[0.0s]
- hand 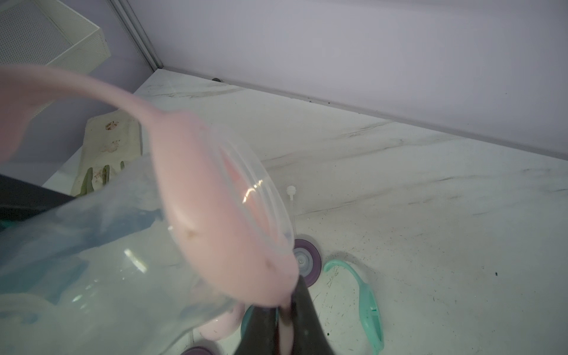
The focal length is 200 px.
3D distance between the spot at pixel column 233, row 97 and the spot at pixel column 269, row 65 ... 4.8 inches
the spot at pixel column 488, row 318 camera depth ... 11.0 inches
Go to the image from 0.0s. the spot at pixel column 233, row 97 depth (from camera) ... 20.9 inches
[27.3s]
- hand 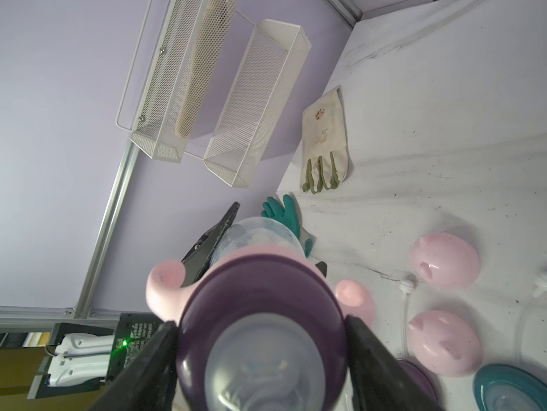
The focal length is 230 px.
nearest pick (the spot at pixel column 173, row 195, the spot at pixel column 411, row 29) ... the spot at pixel column 411, row 29
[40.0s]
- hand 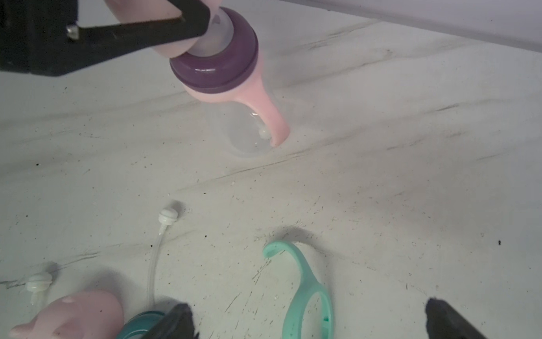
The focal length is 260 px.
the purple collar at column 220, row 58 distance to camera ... 7.6 inches
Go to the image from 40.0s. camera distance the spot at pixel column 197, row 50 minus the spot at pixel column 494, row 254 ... -2.0 inches
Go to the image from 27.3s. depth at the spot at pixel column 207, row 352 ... 3.0 inches
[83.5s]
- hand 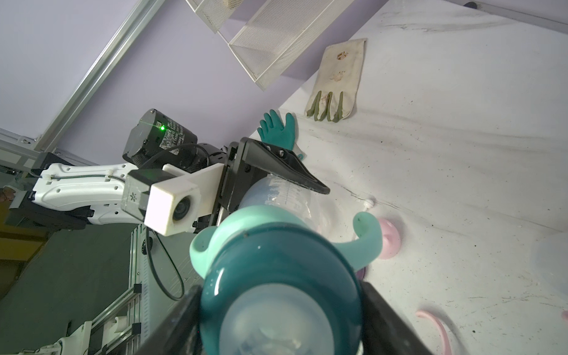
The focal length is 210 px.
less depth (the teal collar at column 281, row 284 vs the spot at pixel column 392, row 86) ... the teal collar at column 281, row 284
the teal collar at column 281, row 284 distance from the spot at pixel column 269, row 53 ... 24.3 inches
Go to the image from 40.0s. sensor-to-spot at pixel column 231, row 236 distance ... 11.7 inches
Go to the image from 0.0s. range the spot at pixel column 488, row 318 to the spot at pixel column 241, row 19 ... 25.9 inches
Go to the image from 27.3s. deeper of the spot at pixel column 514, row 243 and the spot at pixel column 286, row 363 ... the spot at pixel column 514, row 243
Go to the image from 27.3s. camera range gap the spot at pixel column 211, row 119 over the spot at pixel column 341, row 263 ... 4.1 inches
